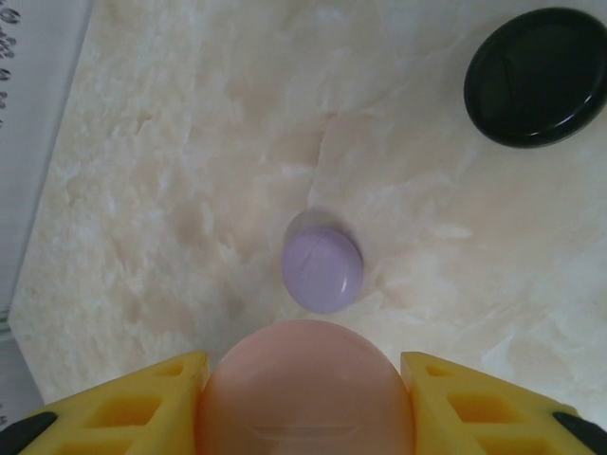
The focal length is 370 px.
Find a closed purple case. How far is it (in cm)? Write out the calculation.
Location: (322, 270)
Endpoints: (322, 227), (322, 312)
Span in pixels = 312 - 227 = 85 px
Physical span ≈ 4.8 cm
Depth = focal length · physical span / span in pixels = 370 · 4.8 / 85 = 20.9 cm
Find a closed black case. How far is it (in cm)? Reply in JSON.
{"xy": [535, 76], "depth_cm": 13.4}
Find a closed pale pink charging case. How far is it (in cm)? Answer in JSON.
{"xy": [306, 394], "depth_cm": 7.6}
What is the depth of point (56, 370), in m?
0.515
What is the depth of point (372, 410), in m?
0.075
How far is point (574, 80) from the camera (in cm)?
12.8
